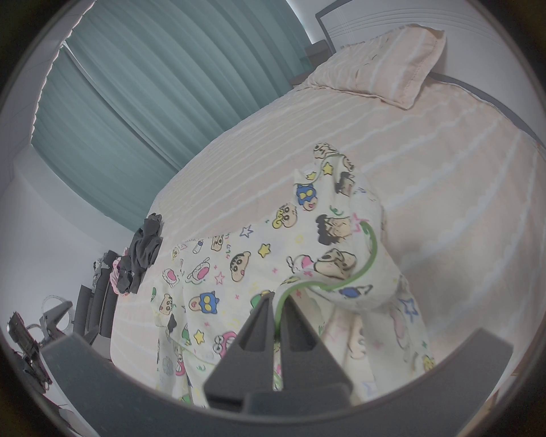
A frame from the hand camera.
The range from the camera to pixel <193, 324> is 19.0 cm.
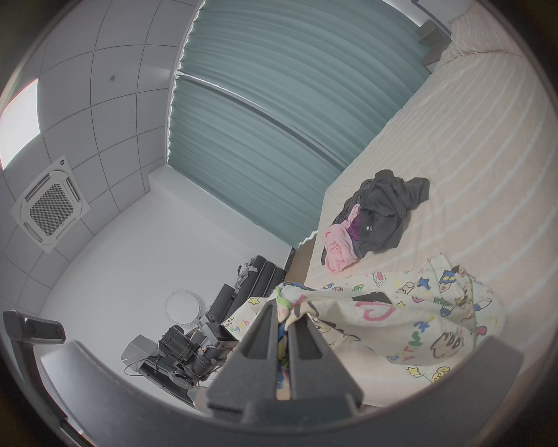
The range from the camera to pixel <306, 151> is 152.3 cm.
